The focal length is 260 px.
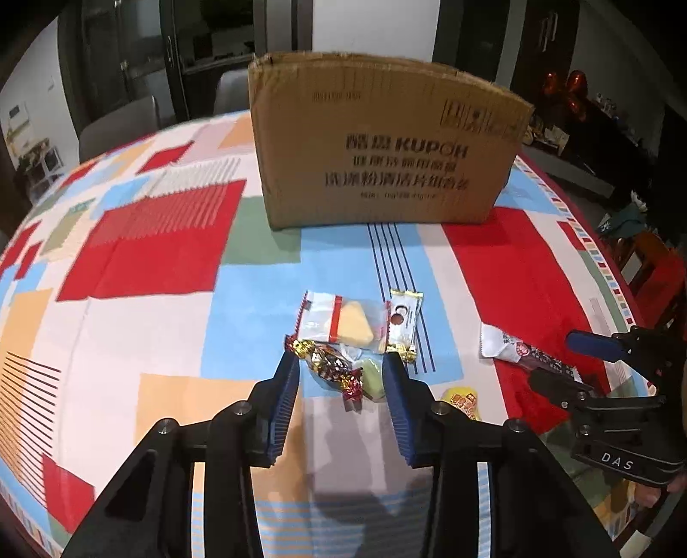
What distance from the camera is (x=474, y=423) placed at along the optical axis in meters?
0.070

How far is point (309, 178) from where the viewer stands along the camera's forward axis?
0.646ft

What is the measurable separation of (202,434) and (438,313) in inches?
7.03

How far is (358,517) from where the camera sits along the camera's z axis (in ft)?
0.371

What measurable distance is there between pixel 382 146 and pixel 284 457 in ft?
0.735

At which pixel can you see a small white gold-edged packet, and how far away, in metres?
(402, 317), 0.182 metres

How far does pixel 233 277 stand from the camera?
209 millimetres

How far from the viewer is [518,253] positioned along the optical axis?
0.799 ft

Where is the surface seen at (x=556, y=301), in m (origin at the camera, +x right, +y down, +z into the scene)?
(0.226, 0.010, 0.208)

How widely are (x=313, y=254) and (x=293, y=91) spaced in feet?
0.444

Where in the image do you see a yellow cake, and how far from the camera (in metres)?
(344, 321), 0.176 metres

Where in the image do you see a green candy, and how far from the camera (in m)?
(372, 377), 0.155 m

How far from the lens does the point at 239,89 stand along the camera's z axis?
1.642ft

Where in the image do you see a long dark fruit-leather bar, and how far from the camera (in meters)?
(524,351), 0.158 meters

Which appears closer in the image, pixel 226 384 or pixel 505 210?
pixel 226 384

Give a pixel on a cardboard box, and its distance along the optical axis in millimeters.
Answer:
(387,150), 181 millimeters

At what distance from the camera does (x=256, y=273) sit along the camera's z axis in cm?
21.2

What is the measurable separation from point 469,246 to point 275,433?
0.801 ft

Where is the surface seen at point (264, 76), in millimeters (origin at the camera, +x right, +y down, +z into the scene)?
(-48, -137, 121)

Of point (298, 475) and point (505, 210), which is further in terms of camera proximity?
point (505, 210)

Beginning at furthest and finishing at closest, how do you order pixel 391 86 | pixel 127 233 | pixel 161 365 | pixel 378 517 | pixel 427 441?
pixel 127 233, pixel 161 365, pixel 391 86, pixel 378 517, pixel 427 441

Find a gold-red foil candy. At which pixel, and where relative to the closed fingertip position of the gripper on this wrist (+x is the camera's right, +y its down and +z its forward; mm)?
(331,368), offset (-5, 11, 23)

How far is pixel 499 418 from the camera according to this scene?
147 mm
